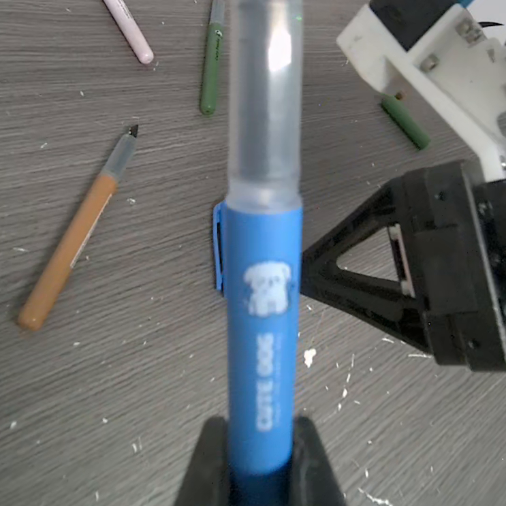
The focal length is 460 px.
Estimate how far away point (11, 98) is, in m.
0.249
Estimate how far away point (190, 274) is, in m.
0.252
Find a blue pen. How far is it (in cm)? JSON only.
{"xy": [262, 202], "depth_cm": 6.2}
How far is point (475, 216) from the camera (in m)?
0.145
